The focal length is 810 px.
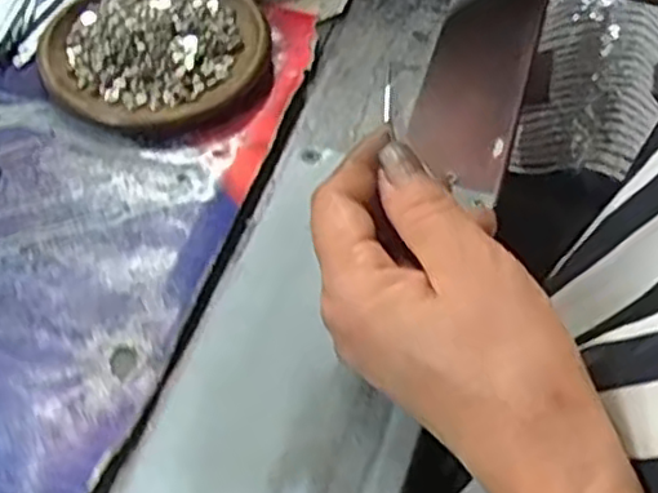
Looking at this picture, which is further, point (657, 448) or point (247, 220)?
point (247, 220)

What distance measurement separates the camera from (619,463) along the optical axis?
8.86 inches

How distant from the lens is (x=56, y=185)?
1.209ft

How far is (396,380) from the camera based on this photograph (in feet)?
0.798

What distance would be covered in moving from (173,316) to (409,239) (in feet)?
0.379

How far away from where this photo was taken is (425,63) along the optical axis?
1.418 ft

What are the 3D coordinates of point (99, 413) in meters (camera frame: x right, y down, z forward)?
(-0.088, 0.065, 0.306)

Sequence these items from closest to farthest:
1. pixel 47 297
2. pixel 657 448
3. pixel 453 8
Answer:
pixel 657 448 < pixel 47 297 < pixel 453 8

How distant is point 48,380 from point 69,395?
0.012 m

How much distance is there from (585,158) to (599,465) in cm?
90.3

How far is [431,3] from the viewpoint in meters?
0.458

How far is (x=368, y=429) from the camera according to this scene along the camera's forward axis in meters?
0.302

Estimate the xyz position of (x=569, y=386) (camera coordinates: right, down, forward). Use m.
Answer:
(0.067, 0.039, 0.230)

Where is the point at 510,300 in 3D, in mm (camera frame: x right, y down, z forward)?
(53, 16, 241)

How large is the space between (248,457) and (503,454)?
0.106 meters

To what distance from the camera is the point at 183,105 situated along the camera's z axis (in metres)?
0.391

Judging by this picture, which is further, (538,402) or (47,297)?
(47,297)

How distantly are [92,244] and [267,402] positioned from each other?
4.31 inches

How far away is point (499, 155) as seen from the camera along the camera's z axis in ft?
1.287

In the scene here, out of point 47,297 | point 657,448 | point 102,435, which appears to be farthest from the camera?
point 47,297

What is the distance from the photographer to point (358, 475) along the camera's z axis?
0.957 feet

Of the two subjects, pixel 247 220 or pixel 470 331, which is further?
pixel 247 220

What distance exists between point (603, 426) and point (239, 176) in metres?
0.202
